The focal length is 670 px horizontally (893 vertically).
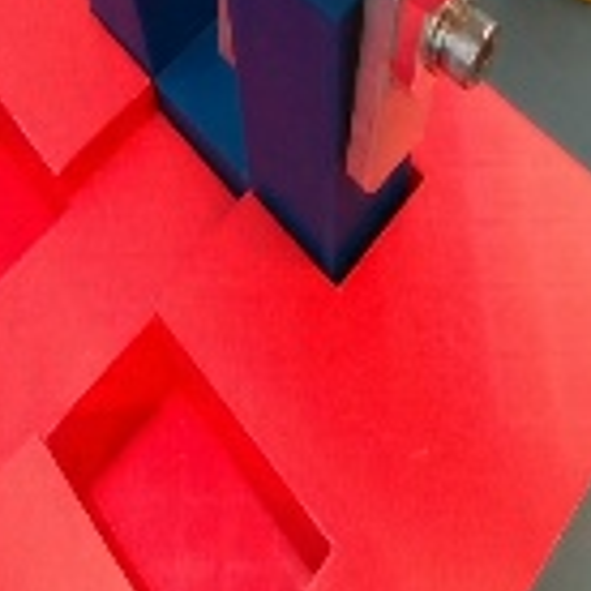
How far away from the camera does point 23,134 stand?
0.18 metres

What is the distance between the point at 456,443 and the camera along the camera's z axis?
0.15m

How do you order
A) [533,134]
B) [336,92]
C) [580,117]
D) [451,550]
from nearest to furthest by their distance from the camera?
[336,92] < [451,550] < [533,134] < [580,117]

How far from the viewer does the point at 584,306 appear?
16.2cm

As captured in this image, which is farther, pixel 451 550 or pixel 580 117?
pixel 580 117

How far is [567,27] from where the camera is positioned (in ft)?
0.86

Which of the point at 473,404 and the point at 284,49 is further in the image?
the point at 473,404

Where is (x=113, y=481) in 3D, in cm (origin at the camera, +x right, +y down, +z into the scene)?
(-5.2, 3.9, 19.2)

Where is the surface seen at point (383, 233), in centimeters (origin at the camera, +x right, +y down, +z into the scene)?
(2.2, -1.2, 17.0)

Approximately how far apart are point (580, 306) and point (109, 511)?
13.0 cm

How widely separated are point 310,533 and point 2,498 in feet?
0.23

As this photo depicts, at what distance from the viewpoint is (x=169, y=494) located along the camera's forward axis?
0.19 meters

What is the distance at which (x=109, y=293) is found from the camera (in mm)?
177

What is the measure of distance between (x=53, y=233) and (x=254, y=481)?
75 millimetres

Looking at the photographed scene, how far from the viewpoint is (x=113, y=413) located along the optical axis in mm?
183

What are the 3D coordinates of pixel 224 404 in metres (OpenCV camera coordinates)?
(-0.017, 0.019, 0.158)

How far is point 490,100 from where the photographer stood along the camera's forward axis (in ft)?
0.60

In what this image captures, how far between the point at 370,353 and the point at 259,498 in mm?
53

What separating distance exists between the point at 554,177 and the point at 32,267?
5.50 inches

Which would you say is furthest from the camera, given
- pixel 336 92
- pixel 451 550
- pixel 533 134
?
pixel 533 134

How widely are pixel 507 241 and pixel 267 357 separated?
0.06 m

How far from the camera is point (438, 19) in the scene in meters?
0.11
